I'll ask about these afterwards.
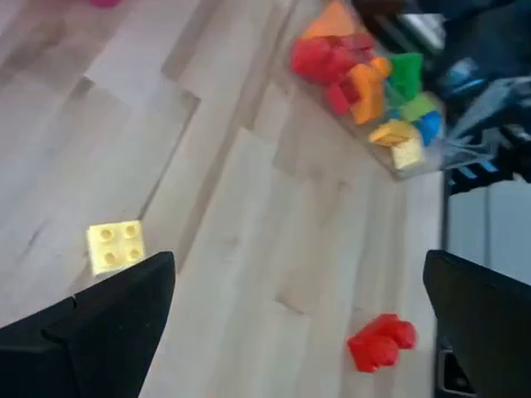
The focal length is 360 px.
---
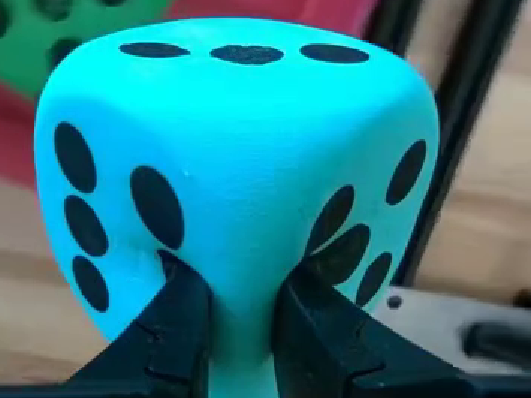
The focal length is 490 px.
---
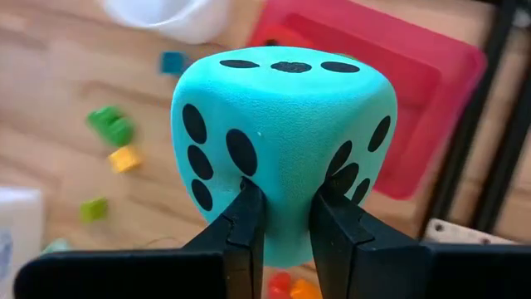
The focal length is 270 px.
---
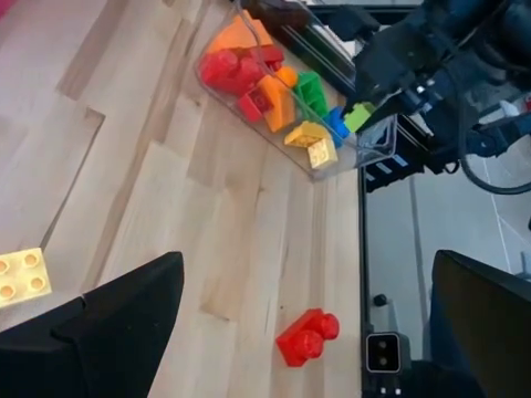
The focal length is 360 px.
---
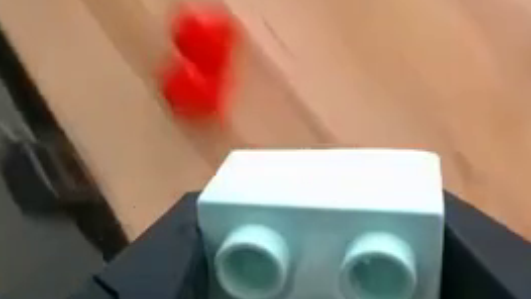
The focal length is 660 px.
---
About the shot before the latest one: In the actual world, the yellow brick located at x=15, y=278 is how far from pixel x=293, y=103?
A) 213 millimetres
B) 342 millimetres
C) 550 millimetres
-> B)
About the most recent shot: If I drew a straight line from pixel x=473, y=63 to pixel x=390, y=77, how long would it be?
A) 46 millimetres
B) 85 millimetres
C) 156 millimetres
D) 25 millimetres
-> A)
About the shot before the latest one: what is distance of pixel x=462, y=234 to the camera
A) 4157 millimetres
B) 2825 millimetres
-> B)
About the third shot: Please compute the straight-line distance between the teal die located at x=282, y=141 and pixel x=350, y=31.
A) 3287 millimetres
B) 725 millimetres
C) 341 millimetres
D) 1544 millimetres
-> C)
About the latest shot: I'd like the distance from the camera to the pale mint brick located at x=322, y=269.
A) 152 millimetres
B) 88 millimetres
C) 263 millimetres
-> B)
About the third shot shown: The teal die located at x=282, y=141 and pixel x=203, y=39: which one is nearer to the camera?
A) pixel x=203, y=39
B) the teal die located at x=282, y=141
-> B)
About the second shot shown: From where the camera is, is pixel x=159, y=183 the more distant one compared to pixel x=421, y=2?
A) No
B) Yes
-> A)
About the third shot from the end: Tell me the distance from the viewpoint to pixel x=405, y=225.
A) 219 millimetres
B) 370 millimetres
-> B)
